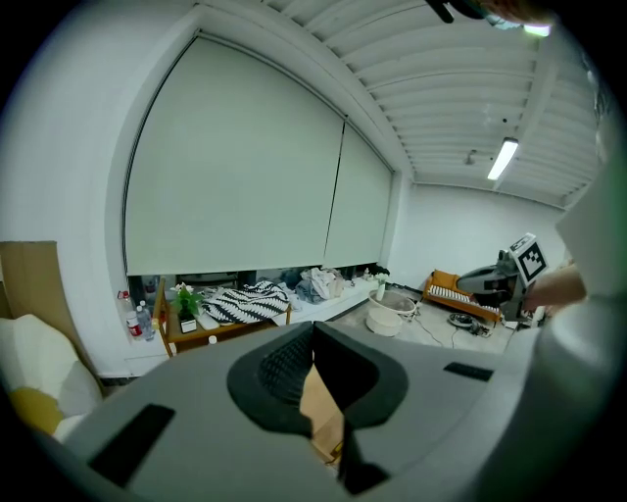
[INFO] farther item, point 342,254 vs point 202,245: Point 342,254
[INFO] nearer to lens (point 212,272 / point 441,187): Point 212,272
[INFO] point 342,254 ↔ point 321,178 distance: 1.00 m
[INFO] point 432,240 camera depth: 3.03 m
[INFO] sensor-to-point 321,178 distance: 1.43 m
[INFO] point 309,263 camera range: 1.57 m
